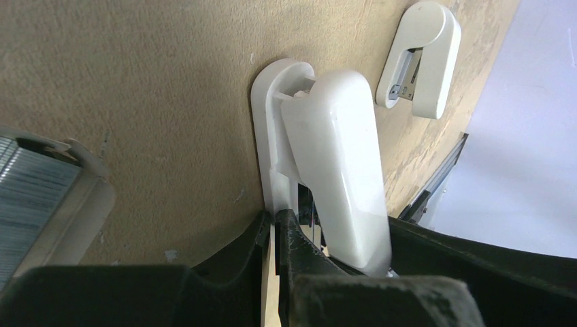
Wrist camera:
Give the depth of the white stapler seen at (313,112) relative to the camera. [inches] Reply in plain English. The camera sees the white stapler seen at (313,112) at a depth of 3.6 in.
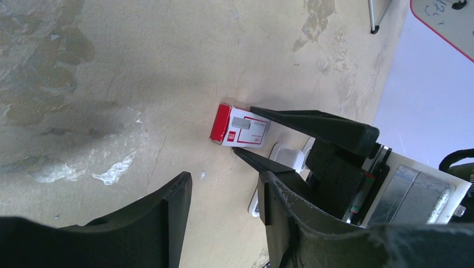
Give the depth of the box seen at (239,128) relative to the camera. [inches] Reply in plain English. The camera sees the box seen at (239,128) at a depth of 9.1 in.
